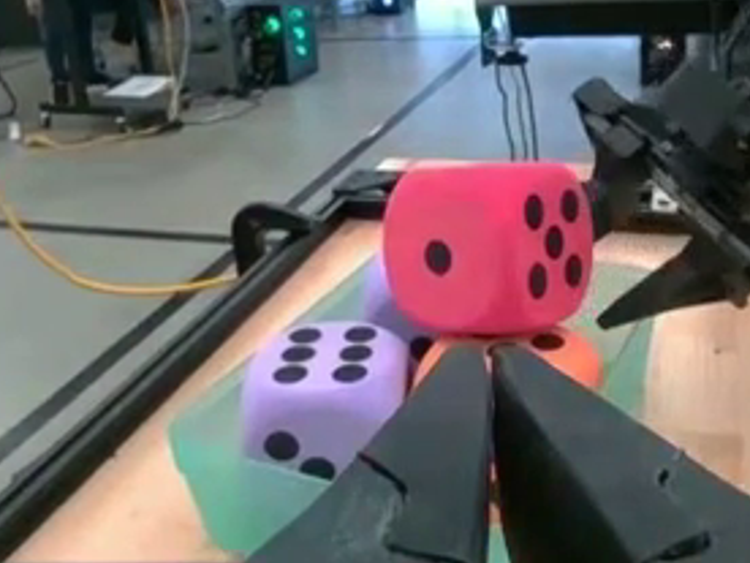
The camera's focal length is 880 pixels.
If the aim is to nudge the dice seen at (327, 376) so it ends up further from the red die seen at (490, 237), should the gripper contact the dice seen at (327, 376) on its left or right side from the camera's perspective?
right
In a y-up frame laid over the photo, is the y component of the offset vector from the red die seen at (490, 237) toward the dice seen at (327, 376) positive or negative?
negative
To help someone find the dice seen at (327, 376), should I tell them to look left of the red die seen at (490, 237) in the image?
yes
